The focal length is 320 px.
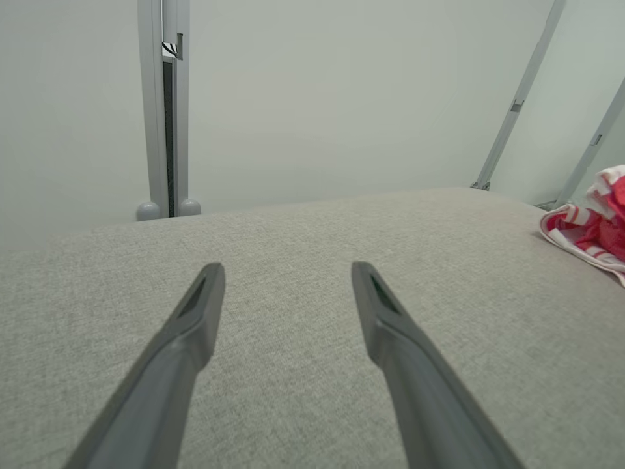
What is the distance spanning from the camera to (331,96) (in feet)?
2.157

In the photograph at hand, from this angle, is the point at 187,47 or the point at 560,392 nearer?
the point at 560,392

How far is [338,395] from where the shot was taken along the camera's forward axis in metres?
0.131

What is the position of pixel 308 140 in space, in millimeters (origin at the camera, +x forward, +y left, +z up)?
(679, 10, 196)

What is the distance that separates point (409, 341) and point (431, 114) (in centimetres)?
88.9

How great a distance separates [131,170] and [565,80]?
1.353m

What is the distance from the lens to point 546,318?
20.9 centimetres

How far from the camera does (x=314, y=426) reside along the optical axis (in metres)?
0.117

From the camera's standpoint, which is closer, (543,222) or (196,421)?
(196,421)

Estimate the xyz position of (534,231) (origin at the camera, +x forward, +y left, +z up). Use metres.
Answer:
(0.368, -0.248, 0.003)

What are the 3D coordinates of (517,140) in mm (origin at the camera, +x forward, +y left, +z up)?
(1129, -700, 321)

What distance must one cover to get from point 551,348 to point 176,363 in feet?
0.677

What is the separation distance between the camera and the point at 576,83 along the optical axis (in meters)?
1.154

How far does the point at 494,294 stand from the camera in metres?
0.224

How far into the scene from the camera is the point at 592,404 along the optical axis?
0.497 ft

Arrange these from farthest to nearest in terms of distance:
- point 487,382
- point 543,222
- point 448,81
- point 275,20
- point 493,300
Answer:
1. point 448,81
2. point 275,20
3. point 543,222
4. point 493,300
5. point 487,382

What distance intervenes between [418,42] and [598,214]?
0.565m

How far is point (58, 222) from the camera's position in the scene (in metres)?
0.482

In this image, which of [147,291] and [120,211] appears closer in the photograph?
[147,291]

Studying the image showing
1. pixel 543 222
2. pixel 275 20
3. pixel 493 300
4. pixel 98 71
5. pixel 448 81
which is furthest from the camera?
pixel 448 81

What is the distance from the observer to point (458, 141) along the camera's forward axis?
96.6 cm

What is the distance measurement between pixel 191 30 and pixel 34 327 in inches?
18.98

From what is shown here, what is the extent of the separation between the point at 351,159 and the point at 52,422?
0.740m
